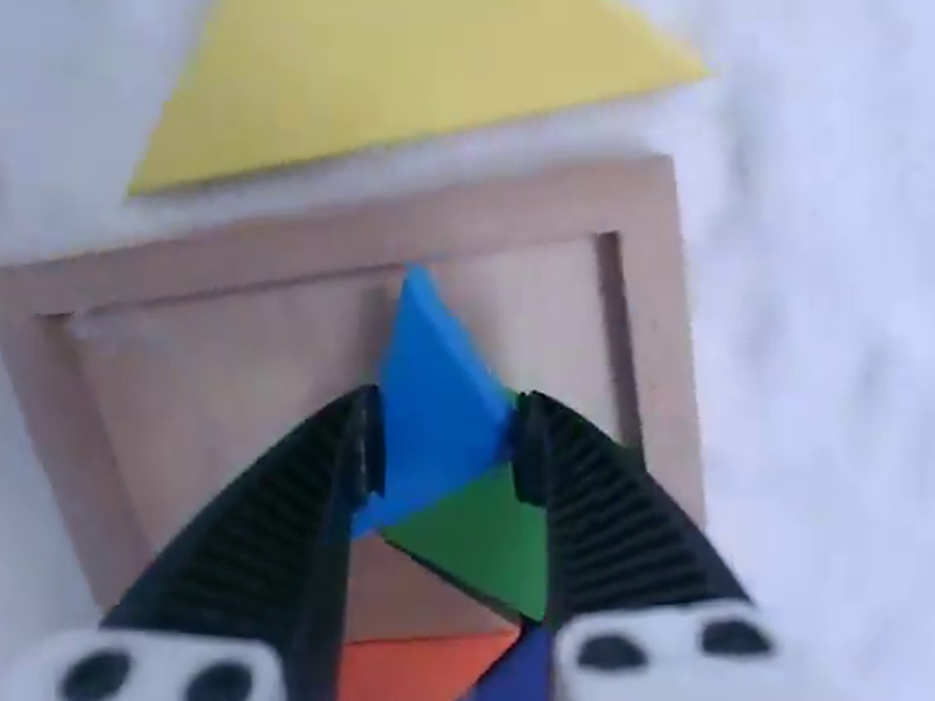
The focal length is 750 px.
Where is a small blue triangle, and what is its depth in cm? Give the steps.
Location: (448, 408)
Edge pixels: (384, 401), (506, 423)
Size in pixels = √((506 - 384)² + (423 - 401)²) = 124 px
Physical size ≈ 2.1 cm
Depth = focal length · physical size / size in pixels = 750 · 2.1 / 124 = 12.7 cm
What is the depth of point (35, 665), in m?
0.070
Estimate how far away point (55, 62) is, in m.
0.126
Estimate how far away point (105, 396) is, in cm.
14.2
